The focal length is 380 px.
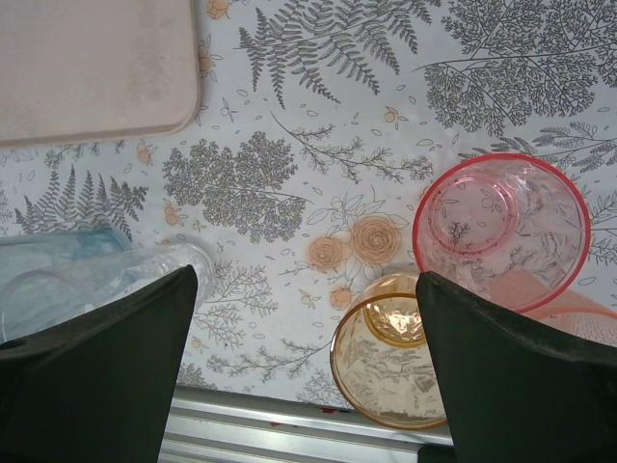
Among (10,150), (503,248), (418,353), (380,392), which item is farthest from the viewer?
(10,150)

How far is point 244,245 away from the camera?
0.323 m

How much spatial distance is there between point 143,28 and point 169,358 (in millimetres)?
294

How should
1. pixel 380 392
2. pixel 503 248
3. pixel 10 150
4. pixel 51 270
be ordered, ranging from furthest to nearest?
pixel 10 150 → pixel 503 248 → pixel 380 392 → pixel 51 270

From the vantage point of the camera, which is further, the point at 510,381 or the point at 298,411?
the point at 298,411

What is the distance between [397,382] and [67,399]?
0.249 m

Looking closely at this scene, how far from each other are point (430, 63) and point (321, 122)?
88 millimetres

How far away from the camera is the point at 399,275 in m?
0.259

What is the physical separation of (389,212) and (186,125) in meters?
0.180

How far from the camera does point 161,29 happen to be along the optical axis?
306 mm

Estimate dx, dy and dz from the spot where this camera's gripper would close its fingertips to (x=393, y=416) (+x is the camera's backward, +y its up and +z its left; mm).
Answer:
(-78, -93, -52)

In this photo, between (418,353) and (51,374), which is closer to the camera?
(51,374)

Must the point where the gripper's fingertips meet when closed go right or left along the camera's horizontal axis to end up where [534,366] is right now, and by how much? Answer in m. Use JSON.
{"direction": "right", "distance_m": 0.045}

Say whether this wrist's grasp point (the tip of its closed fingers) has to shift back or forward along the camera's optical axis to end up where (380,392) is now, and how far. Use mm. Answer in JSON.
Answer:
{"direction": "forward", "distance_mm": 101}

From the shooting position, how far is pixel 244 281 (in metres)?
0.329

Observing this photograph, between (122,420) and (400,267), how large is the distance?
0.769 feet

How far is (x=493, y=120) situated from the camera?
0.862 ft

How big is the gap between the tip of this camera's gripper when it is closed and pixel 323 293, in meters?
0.168

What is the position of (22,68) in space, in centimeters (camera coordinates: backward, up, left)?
(-34.3, 14.8, 26.2)

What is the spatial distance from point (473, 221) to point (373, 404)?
0.146 meters

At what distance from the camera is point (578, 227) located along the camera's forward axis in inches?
7.27

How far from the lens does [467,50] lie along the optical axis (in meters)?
0.259

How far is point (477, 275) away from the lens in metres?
0.280

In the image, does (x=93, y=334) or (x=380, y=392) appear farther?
(x=380, y=392)

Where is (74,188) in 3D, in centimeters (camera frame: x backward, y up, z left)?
(-35.5, 3.9, 22.3)

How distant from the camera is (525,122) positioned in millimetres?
258

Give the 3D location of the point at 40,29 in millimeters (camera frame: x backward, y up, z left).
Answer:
(-332, 177, 239)
